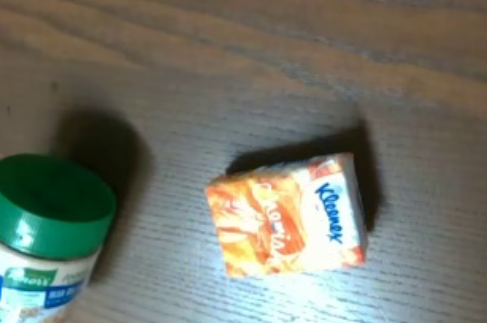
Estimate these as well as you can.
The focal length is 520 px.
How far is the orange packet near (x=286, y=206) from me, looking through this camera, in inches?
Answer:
9.6in
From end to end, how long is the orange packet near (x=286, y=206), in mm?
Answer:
73mm
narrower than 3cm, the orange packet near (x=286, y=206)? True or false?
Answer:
false
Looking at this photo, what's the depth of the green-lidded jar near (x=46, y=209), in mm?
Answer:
256mm
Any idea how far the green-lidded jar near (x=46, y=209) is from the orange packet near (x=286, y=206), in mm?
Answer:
120mm
